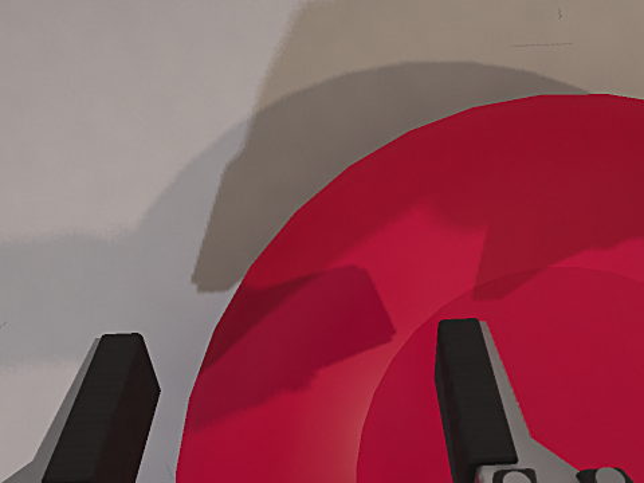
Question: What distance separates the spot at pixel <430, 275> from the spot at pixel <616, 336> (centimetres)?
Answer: 5.1 cm.

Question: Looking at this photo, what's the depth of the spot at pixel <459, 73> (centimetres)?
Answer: 16.4 cm.

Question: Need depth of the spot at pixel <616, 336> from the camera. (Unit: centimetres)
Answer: 15.2 cm.

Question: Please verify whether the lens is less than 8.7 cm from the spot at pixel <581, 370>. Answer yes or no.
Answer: No.

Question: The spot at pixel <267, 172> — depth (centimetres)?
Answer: 16.3 cm.

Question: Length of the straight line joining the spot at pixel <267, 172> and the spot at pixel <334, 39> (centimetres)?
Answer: 4.1 cm.

